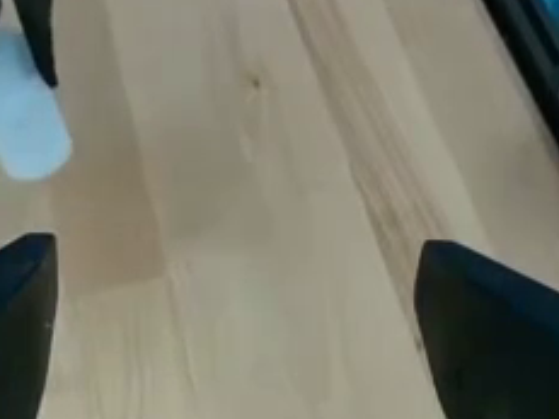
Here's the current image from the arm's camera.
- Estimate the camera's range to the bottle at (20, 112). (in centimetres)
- 31.9 cm
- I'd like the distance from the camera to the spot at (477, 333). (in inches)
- 3.6 in
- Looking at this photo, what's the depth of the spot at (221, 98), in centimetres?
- 38.9 cm
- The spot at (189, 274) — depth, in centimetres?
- 35.3 cm
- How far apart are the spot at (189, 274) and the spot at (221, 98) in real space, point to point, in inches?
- 3.6 in
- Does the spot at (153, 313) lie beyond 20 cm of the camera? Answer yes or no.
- yes
